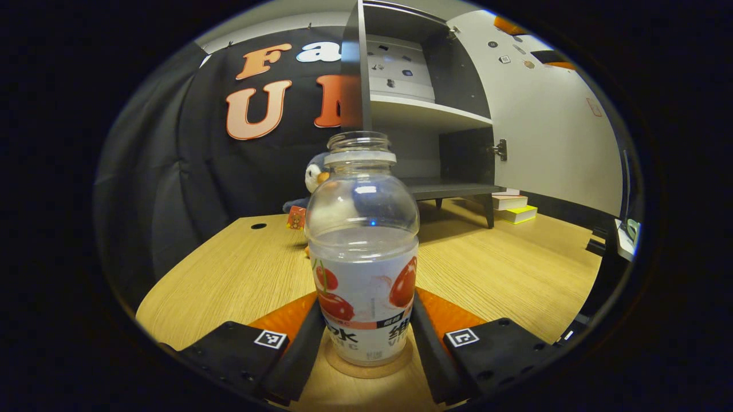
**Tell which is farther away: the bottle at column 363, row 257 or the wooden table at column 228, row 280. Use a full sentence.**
Of the pair the bottle at column 363, row 257 and the wooden table at column 228, row 280, the one farther out is the wooden table.

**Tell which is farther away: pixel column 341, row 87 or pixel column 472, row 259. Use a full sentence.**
Of the pair pixel column 341, row 87 and pixel column 472, row 259, the one farther out is pixel column 341, row 87.

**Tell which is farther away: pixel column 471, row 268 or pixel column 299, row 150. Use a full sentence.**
Of the pair pixel column 471, row 268 and pixel column 299, row 150, the one farther out is pixel column 299, row 150.

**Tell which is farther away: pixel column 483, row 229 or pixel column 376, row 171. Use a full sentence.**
Of the pair pixel column 483, row 229 and pixel column 376, row 171, the one farther out is pixel column 483, row 229.

